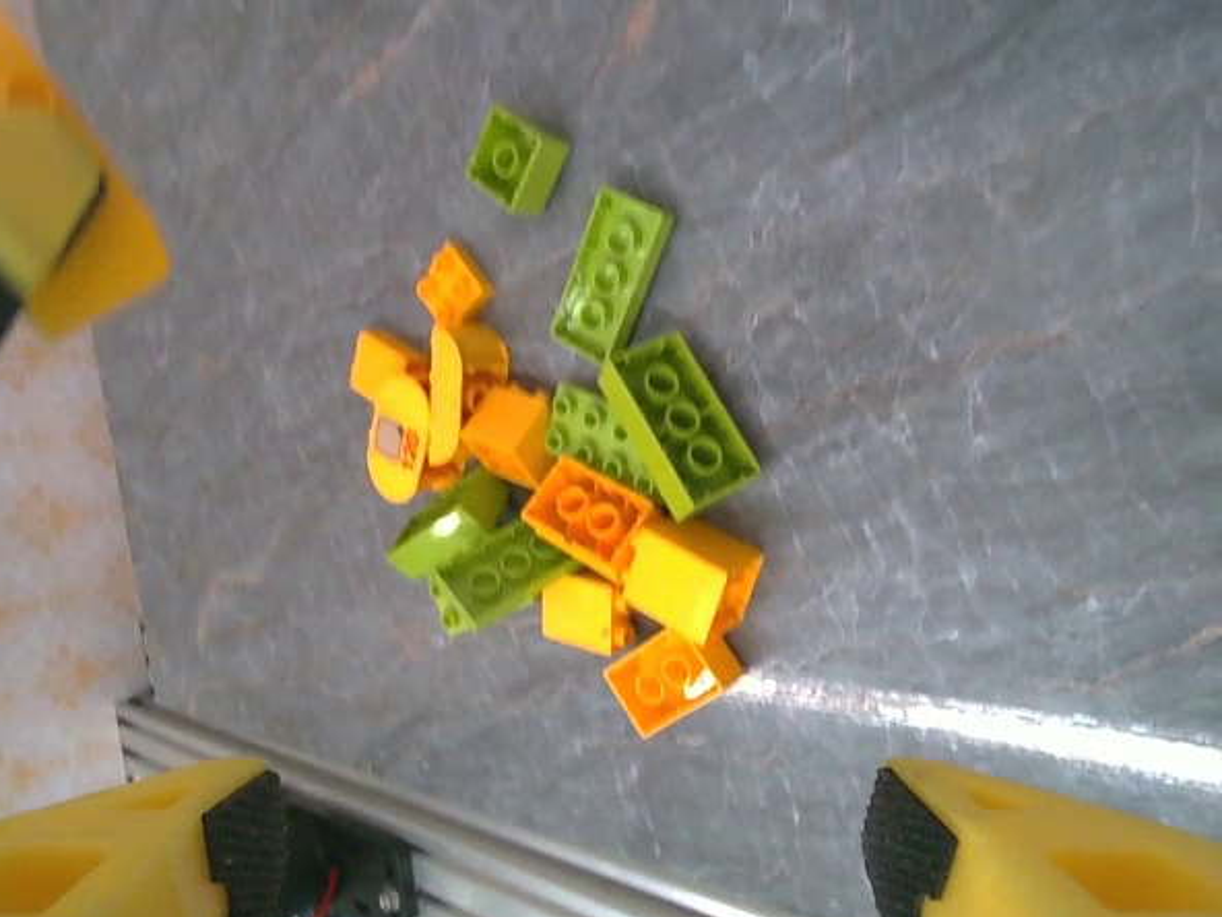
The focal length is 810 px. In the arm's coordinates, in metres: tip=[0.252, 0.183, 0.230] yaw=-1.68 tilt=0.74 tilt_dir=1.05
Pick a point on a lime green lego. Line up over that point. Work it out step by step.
Lime green lego: at (517, 160)
Going straight down, the gripper lands at: (1004, 508)
Gap right in the picture ≈ -0.184 m
Gap up in the picture ≈ 0.125 m
Picture right, in the arm's axes = (cos(yaw), sin(yaw)) = (cos(-1.68), sin(-1.68)) = (-0.109, -0.994)
Picture up, in the arm's axes = (-sin(yaw), cos(yaw)) = (0.994, -0.109)
Move = gap right × picture right + gap up × picture up = -0.184 × (-0.109, -0.994) + 0.125 × (0.994, -0.109) = (0.144, 0.169) m
Target = tip + move = (0.252, 0.183) + (0.144, 0.169) = (0.396, 0.352) m
Distance to move = √(0.144² + 0.169²) = 0.222 m
Already lined up (within 0.02 m)? 0.222 ≥ 0.02, so no
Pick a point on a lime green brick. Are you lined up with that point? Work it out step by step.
Lime green brick: at (494, 579)
Going straight down, the gripper lands at: (1004, 508)
Gap right in the picture ≈ -0.184 m
Gap up in the picture ≈ -0.048 m
Picture right, in the arm's axes = (cos(yaw), sin(yaw)) = (cos(-1.68), sin(-1.68)) = (-0.109, -0.994)
Picture up, in the arm's axes = (-sin(yaw), cos(yaw)) = (0.994, -0.109)
Move = gap right × picture right + gap up × picture up = -0.184 × (-0.109, -0.994) + (-0.048) × (0.994, -0.109) = (-0.028, 0.188) m
Target = tip + move = (0.252, 0.183) + (-0.028, 0.188) = (0.224, 0.371) m
Distance to move = √((-0.028)² + 0.188²) = 0.190 m
Lined up (within 0.02 m)? 0.190 ≥ 0.02, so no
